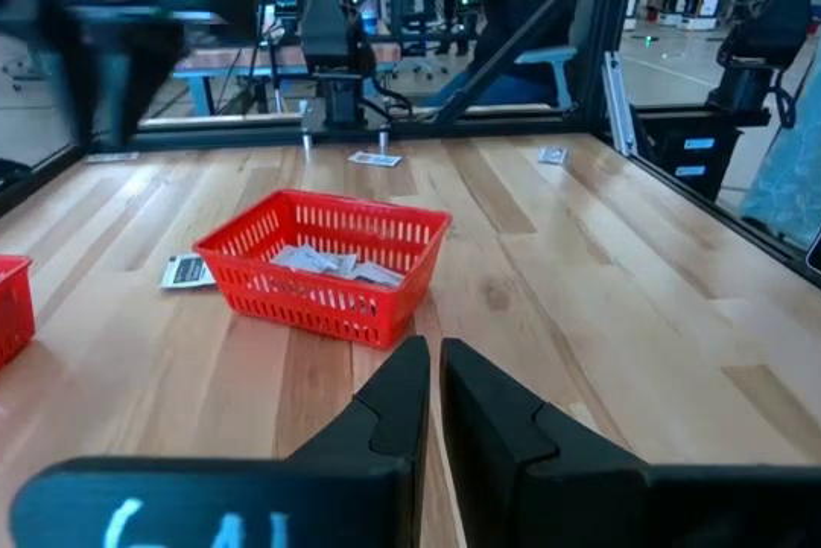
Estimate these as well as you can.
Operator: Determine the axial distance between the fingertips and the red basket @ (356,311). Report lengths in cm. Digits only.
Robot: 18.6
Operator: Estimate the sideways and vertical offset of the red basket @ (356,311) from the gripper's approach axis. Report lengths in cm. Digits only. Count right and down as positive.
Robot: -3.6, 6.9
